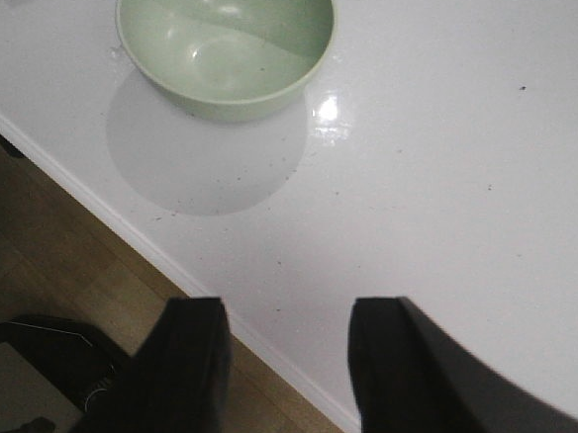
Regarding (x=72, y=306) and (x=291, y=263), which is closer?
(x=291, y=263)

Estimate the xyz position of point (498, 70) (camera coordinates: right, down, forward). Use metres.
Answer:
(0.160, -0.112, 0.376)

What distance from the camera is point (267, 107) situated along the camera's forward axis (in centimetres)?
29.0

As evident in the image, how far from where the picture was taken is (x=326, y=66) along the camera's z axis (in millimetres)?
363

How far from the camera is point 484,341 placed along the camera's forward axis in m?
0.302

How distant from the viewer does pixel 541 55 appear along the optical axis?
0.385 m

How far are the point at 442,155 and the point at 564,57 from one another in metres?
0.141

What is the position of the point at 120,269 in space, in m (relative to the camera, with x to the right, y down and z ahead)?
(-0.379, 0.119, 1.092)

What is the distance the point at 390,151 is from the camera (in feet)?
1.123

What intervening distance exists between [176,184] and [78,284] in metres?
0.866

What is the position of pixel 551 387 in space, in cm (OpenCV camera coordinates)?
(15.5, 10.1, 29.7)

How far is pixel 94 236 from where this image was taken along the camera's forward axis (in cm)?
111.3

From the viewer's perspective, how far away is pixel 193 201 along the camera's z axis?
0.316 metres

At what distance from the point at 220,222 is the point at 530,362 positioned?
207mm

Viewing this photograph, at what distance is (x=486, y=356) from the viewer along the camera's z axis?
29.9cm

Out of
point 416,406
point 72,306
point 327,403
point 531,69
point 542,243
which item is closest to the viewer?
point 416,406

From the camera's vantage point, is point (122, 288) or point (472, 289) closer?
point (472, 289)

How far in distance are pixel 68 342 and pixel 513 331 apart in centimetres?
86.3

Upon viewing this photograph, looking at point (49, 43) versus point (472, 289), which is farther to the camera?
point (49, 43)

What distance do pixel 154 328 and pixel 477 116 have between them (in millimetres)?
325

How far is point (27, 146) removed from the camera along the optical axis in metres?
0.321

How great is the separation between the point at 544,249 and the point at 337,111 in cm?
16.6

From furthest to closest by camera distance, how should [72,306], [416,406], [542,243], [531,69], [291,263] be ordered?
1. [72,306]
2. [531,69]
3. [542,243]
4. [291,263]
5. [416,406]
